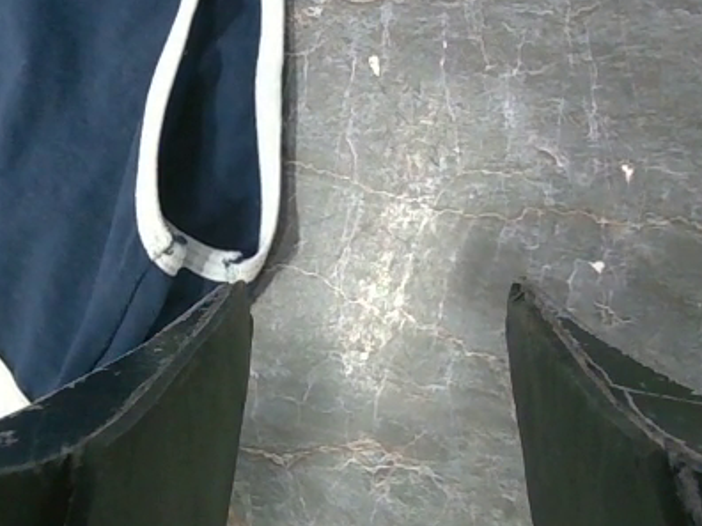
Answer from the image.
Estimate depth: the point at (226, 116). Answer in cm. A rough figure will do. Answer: About 22 cm from the camera.
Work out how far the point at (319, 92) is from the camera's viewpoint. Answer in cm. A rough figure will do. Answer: I'd say 21 cm.
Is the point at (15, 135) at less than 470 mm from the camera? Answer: Yes
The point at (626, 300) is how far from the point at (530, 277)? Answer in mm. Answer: Around 24 mm.
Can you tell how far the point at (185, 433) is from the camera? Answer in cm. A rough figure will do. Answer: Close to 10 cm.
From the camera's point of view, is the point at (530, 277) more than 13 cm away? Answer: Yes
